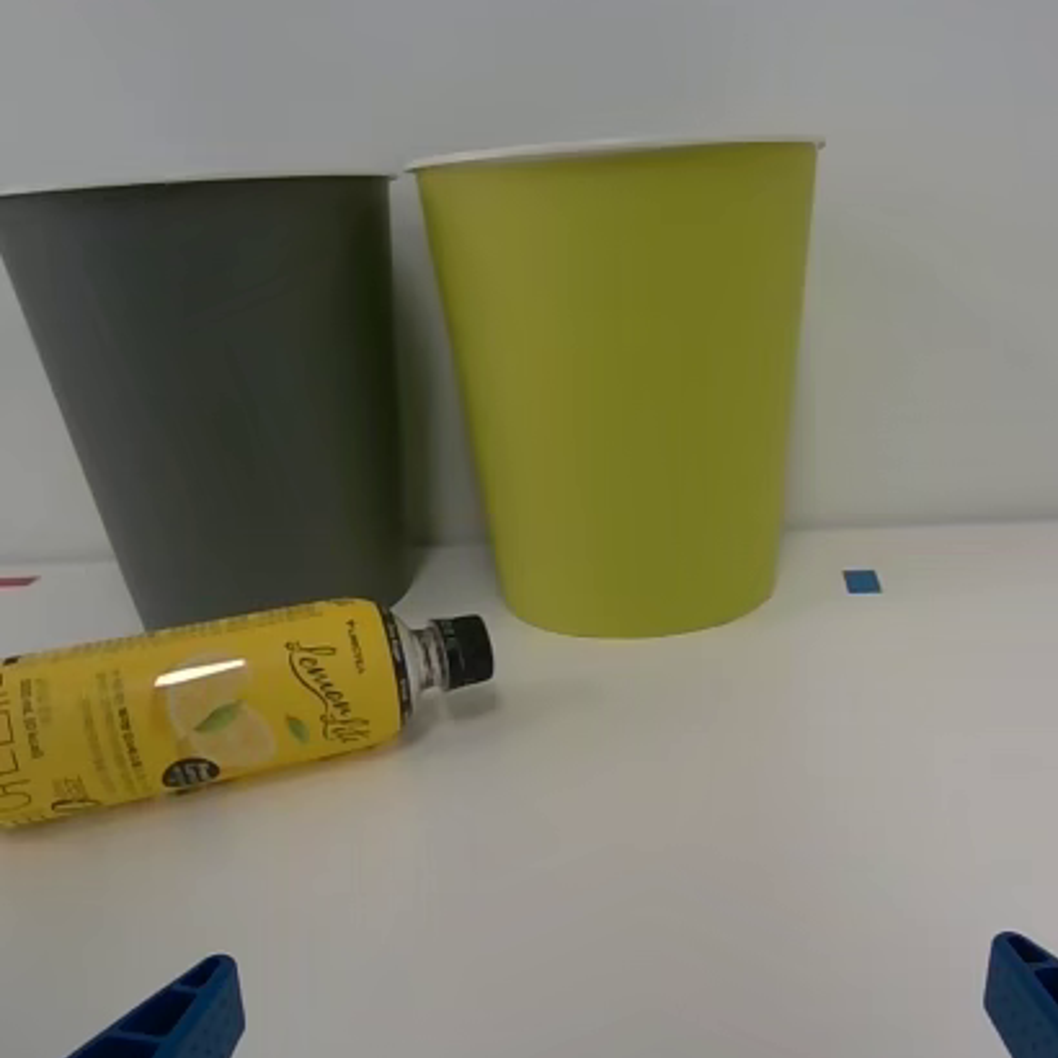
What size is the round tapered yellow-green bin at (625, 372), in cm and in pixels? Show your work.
True size ≈ 22.6 cm
Edge pixels: (616, 149), (639, 636)
Apparent size = √((639 - 616)² + (636 - 149)²) = 488 px
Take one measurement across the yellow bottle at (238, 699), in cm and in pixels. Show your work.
True size ≈ 6.2 cm
Edge pixels: (224, 619), (252, 771)
Apparent size = √((252 - 224)² + (771 - 619)²) = 155 px
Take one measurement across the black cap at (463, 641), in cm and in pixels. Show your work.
True size ≈ 2.9 cm
Edge pixels: (457, 617), (473, 682)
Apparent size = √((473 - 457)² + (682 - 617)²) = 67 px
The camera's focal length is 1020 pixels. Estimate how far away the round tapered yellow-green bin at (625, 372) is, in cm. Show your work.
Depth = focal length × true size / apparent size = 1020 × 22.6 / 488 = 47.2 cm
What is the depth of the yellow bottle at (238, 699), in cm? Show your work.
Depth = focal length × true size / apparent size = 1020 × 6.2 / 155 = 40.8 cm
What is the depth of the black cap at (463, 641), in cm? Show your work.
Depth = focal length × true size / apparent size = 1020 × 2.9 / 67 = 44.1 cm
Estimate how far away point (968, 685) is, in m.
0.458
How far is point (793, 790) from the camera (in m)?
0.385
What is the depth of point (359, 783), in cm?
40.7
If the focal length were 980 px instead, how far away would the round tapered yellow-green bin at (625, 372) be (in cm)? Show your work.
Depth = focal length × true size / apparent size = 980 × 22.6 / 488 = 45.4 cm
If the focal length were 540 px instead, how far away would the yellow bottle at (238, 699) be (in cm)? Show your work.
Depth = focal length × true size / apparent size = 540 × 6.2 / 155 = 21.6 cm
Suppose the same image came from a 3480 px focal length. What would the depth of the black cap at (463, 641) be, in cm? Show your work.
Depth = focal length × true size / apparent size = 3480 × 2.9 / 67 = 150.6 cm
